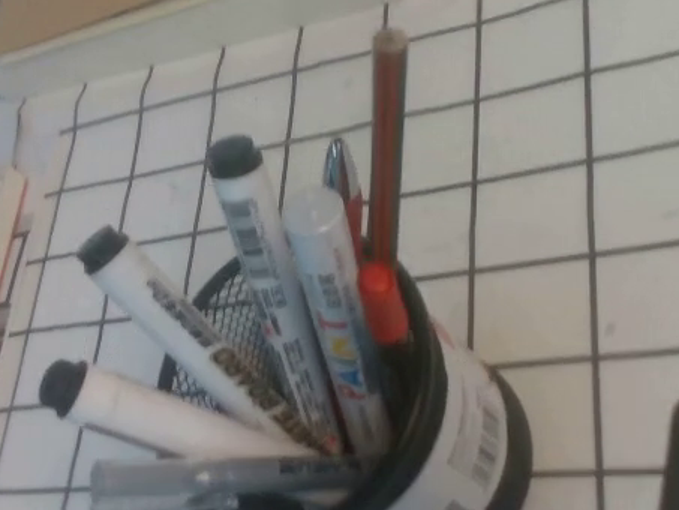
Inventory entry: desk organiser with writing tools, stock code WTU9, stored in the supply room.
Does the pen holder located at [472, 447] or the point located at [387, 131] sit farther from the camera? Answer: the pen holder
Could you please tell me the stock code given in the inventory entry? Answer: Stock code WTU9
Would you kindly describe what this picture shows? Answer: The picture shows a black mesh holder filled with markers, pens and a pencil, set against a white surface with a grid of dark lines.
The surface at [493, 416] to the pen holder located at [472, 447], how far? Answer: 2.1 cm
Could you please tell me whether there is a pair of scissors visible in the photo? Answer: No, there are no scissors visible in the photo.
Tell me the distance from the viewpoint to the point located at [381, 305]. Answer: 20.6 cm
